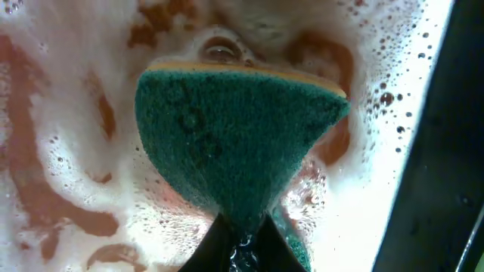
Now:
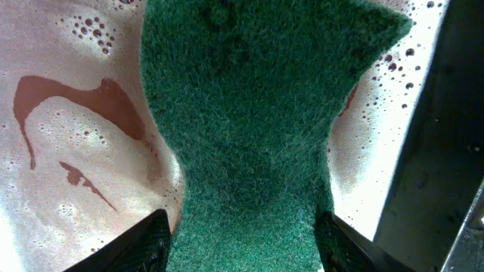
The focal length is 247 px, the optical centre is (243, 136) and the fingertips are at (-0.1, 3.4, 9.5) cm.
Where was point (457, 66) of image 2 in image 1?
[443, 118]
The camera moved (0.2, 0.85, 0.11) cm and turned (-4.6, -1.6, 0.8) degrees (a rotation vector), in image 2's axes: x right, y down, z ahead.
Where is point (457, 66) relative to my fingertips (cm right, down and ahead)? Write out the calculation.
In image 1: (443, 118)
Lens distortion: small
With the camera's turn undone = (443, 118) rotated by (4.6, 1.6, -0.8) degrees = (456, 94)
Parallax in y = 94 − 66 = 28 px
Pixels from centre = 94 − 136 = -42 px
Depth = (focal length × move down − pixels from centre × move ahead) / parallax = (247 × 0.85 − (-42) × 0.11) / 28 = (209.95 − (-4.62)) / 28 = 214.57 / 28 = 7.7 cm
Right of the camera = (x − centre x) × depth / focal length = (457 − 243) × 7.7 / 247 = 6.7 cm
Down from the camera = (y − centre y) × depth / focal length = (66 − 136) × 7.7 / 247 = -2.2 cm
From the fingertips = (right, down, depth) − fingertips = (6.7, -2.2, 7.7) − (-0.1, 3.4, 9.5) = (6.8, -5.6, -1.8) cm
Would closing now pinch that exact spot? no
